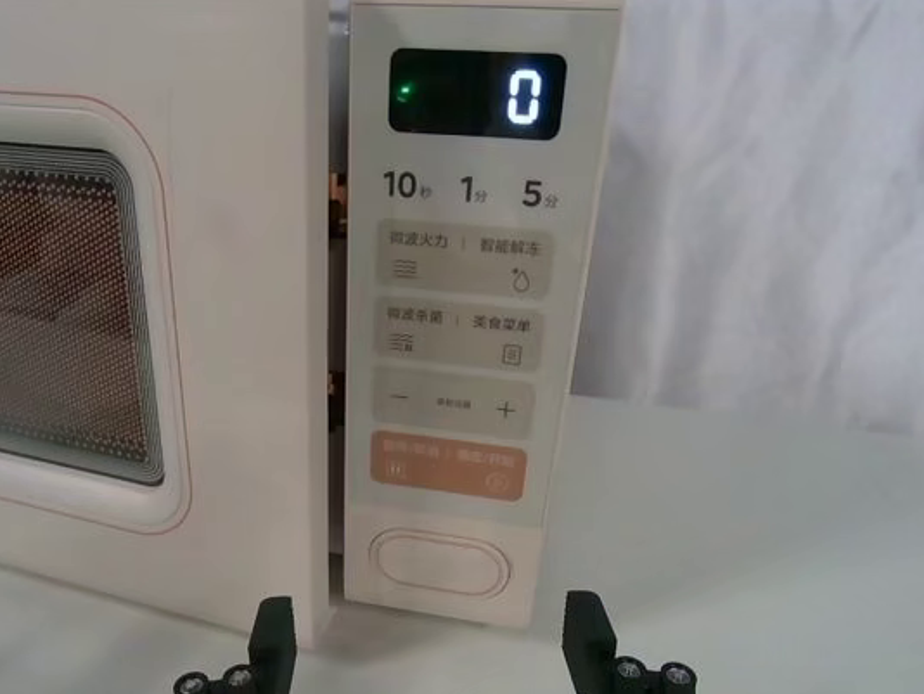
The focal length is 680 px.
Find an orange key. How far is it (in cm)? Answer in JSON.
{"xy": [449, 468], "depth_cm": 26.2}
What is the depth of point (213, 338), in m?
0.230
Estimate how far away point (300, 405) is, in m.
0.232
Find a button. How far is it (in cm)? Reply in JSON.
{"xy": [442, 568], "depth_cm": 28.2}
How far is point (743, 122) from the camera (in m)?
0.517
